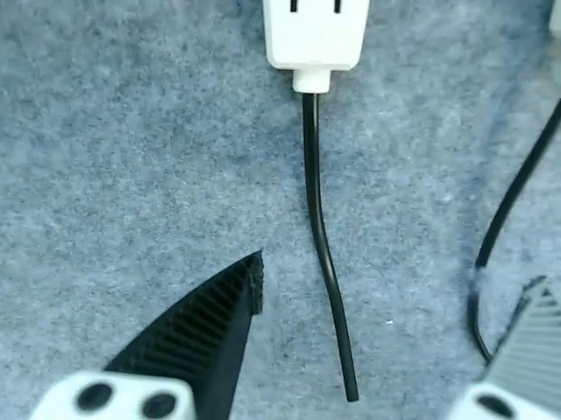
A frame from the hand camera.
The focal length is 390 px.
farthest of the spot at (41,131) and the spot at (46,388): spot at (46,388)
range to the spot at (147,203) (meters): 0.157
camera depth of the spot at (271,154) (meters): 0.148
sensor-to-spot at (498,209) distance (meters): 0.155
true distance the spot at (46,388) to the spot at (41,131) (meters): 0.135
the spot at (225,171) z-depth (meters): 0.151
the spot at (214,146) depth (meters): 0.147
